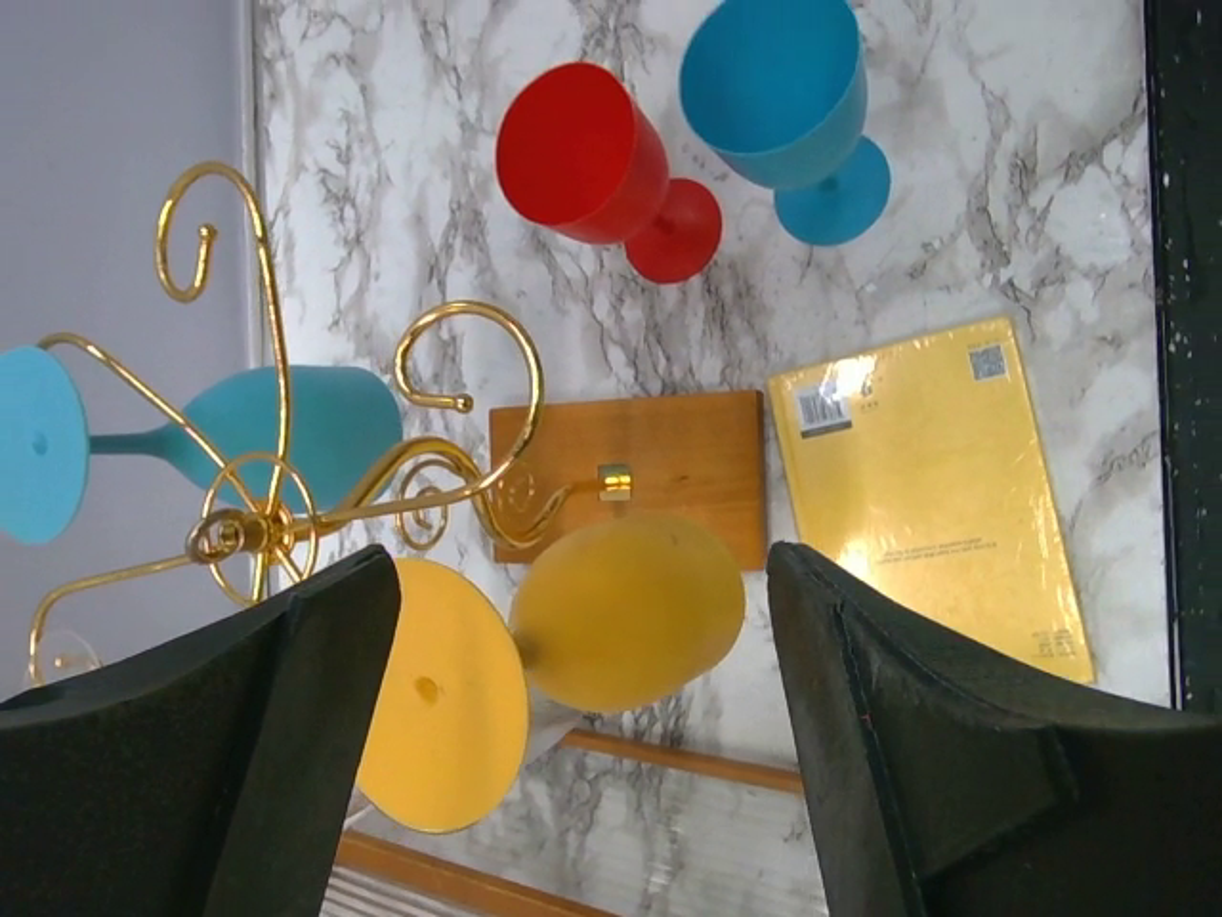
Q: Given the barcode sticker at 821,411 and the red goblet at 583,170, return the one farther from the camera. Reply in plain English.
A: As for the barcode sticker at 821,411 and the red goblet at 583,170, the farther away is the barcode sticker.
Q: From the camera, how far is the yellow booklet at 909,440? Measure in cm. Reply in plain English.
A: The depth of the yellow booklet at 909,440 is 45.7cm.
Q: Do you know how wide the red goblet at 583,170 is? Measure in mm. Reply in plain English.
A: The estimated width of the red goblet at 583,170 is 74mm.
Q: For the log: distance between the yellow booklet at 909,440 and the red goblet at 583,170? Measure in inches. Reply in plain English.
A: Measured point to point, the yellow booklet at 909,440 and the red goblet at 583,170 are 9.9in apart.
